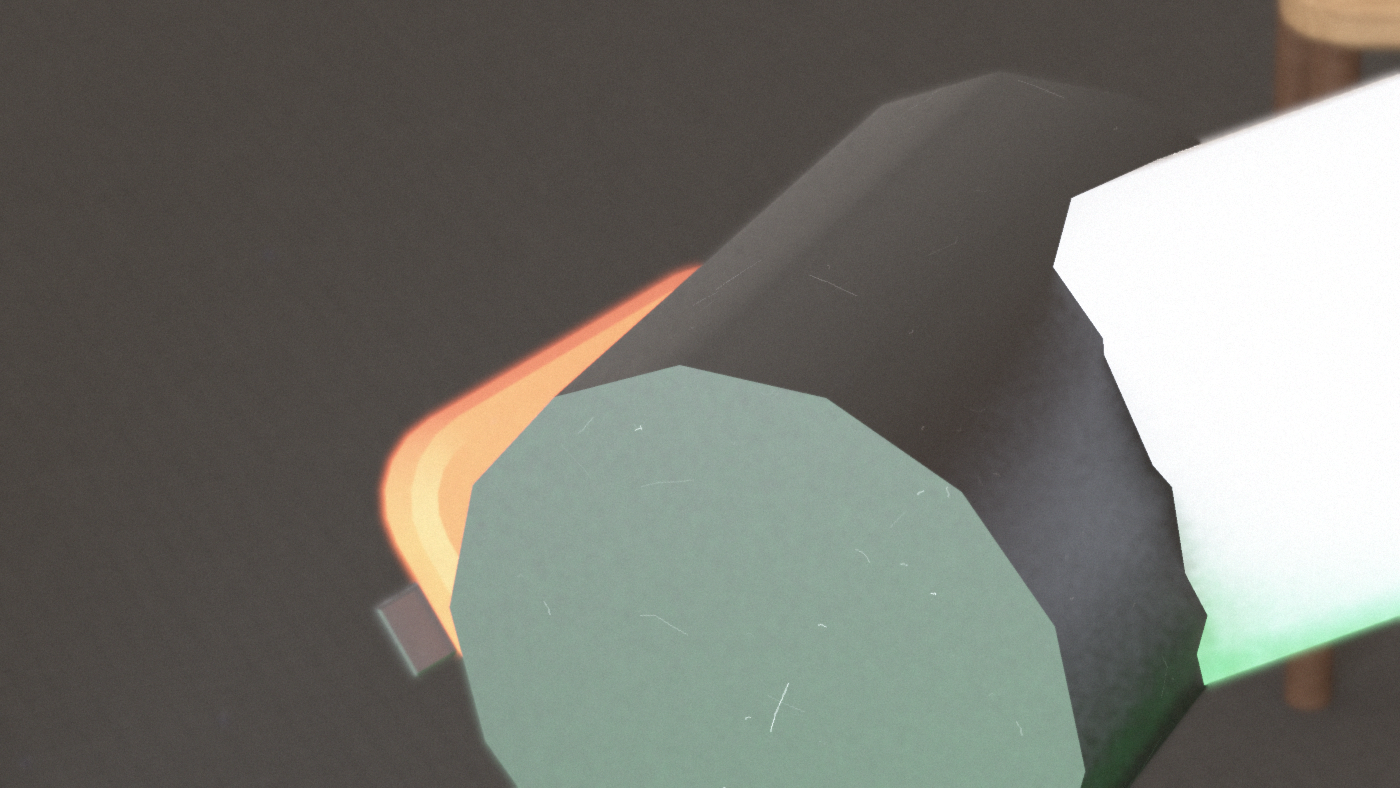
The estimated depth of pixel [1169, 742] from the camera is 2.63 m.
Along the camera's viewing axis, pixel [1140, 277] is 0.49 m out.
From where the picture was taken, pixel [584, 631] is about 0.49 m away.
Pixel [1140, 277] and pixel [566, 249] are 2.75 m apart.
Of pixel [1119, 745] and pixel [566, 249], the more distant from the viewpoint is pixel [566, 249].
